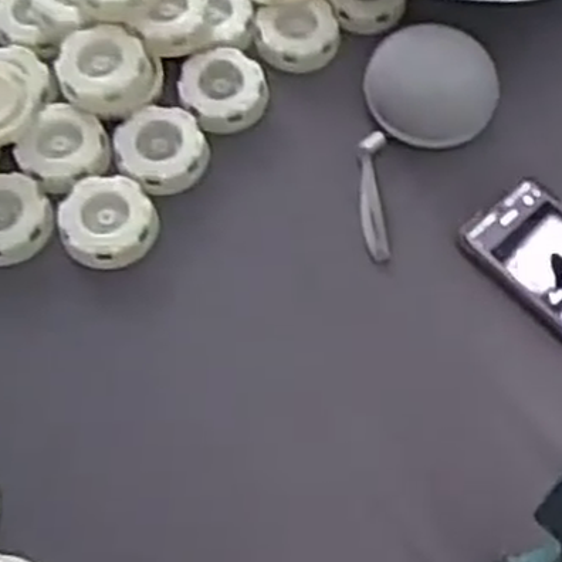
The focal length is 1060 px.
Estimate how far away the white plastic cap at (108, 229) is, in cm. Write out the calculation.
Edge pixels: (57, 223), (160, 223)
Real size ≈ 7.9 cm
Size in pixels = 160 − 57 = 103 px
Distance from the camera = focal length × real size / size in pixels = 1060 × 7.9 / 103 = 81.3 cm
